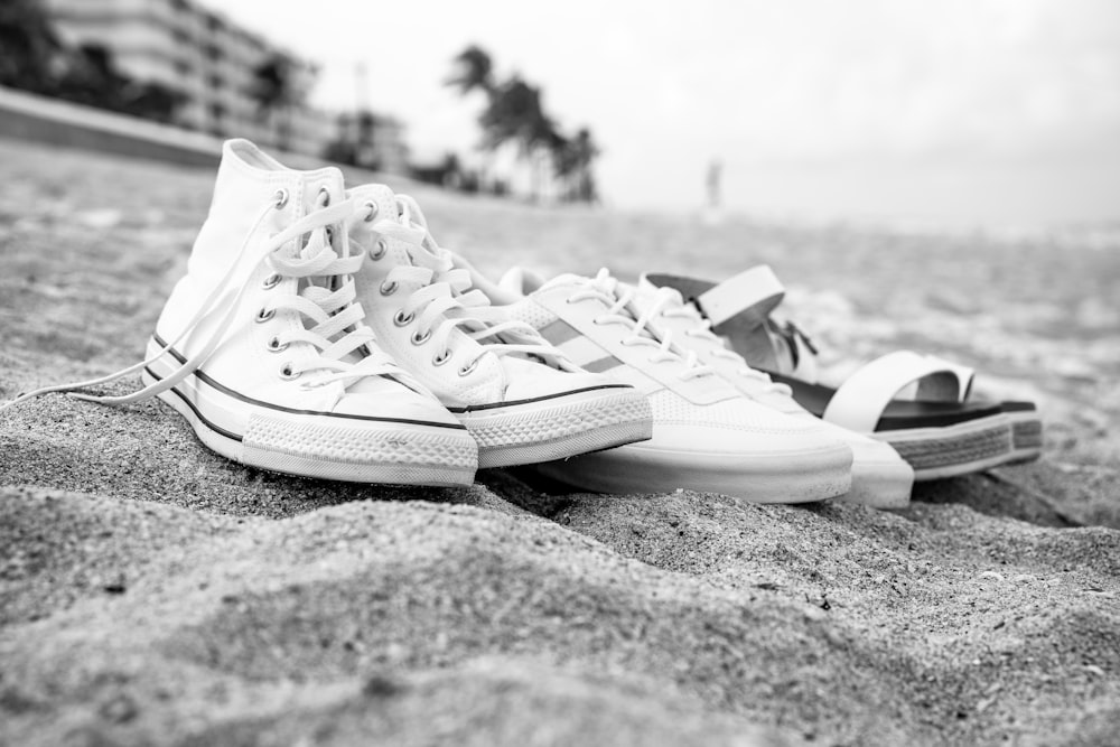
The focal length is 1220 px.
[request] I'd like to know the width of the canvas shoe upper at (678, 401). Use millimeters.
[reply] 95 millimeters
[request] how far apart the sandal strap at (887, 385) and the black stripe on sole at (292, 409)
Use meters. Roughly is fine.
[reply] 0.44 meters
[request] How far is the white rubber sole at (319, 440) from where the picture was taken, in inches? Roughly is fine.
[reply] 26 inches
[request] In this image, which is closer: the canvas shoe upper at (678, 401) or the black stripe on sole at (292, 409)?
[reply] the black stripe on sole
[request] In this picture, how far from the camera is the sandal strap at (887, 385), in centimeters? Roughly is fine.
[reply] 88 centimeters
